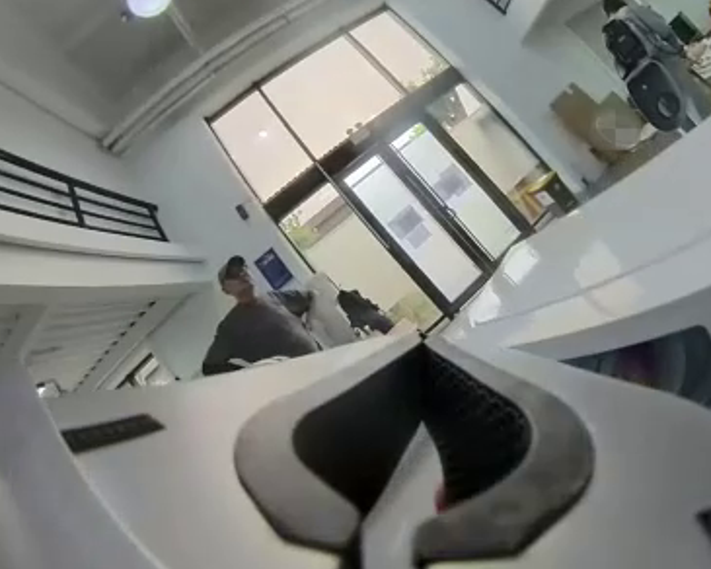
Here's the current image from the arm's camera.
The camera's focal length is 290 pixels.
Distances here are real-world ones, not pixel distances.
What's the straight distance from the spot at pixel <452, 110> over to the spot at pixel <299, 37>?
Answer: Just about 8.4 ft.
what is distance of the spot at pixel <419, 14> to the camera
Answer: Depth: 10.1 ft.
How far off is the spot at pixel <299, 37> from whoever took this picture?
Answer: That's 11.1 ft.
Depth to the spot at pixel <452, 110>, please.
Answer: I'd say 11.5 ft.
What's the camera's distance to the spot at pixel <176, 310>?
Answer: Estimated at 12.4 ft.
